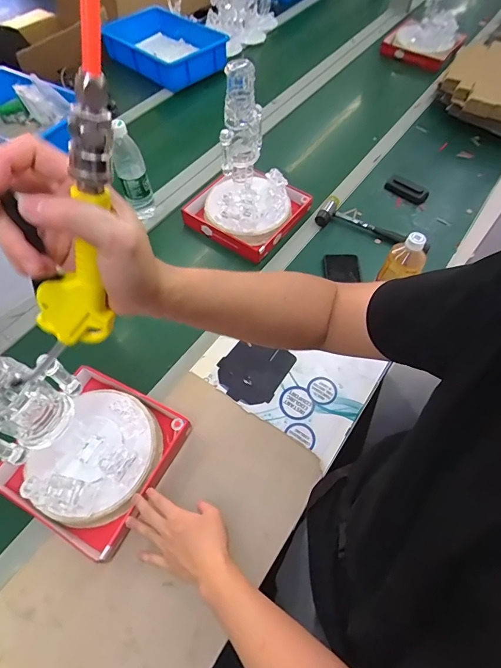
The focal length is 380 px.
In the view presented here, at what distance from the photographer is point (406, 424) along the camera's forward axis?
2.478 feet

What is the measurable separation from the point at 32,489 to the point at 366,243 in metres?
0.805

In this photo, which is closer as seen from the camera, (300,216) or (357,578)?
(357,578)

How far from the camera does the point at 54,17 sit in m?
1.613

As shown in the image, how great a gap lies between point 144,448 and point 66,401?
0.486 feet

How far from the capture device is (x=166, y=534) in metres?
0.506

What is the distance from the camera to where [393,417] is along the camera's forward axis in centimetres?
80.1

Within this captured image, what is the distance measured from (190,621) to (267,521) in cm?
17.1

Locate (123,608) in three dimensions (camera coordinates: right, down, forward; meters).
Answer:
(-0.180, 0.391, 0.541)

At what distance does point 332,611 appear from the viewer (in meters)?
0.470

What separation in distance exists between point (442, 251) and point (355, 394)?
1.581 ft

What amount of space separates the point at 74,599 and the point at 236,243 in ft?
2.313

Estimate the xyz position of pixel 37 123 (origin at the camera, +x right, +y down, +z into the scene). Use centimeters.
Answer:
(-62.0, -61.3, 110.7)

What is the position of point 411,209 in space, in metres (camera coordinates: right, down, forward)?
(0.417, -0.321, 0.984)

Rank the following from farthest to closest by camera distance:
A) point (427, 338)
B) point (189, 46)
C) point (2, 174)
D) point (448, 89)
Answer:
point (189, 46) > point (448, 89) > point (427, 338) > point (2, 174)

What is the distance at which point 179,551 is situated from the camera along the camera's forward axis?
0.483 meters

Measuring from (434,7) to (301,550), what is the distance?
171.8cm

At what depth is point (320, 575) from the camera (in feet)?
1.735

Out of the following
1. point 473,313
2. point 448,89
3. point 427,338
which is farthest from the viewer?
point 448,89

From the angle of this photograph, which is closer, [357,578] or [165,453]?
[357,578]

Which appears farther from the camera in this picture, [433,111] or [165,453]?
[433,111]

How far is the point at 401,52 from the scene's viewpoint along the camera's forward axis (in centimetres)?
136.2

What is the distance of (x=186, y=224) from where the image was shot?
3.083 ft
